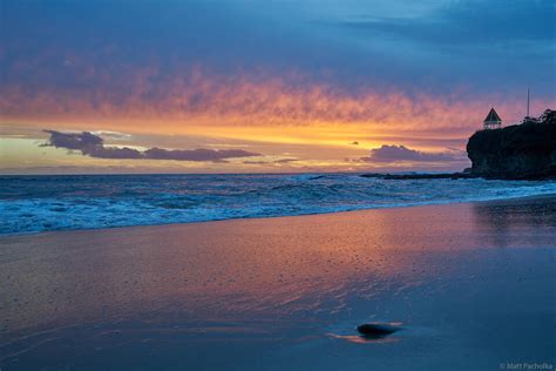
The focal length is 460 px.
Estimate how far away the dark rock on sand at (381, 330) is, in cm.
417.2
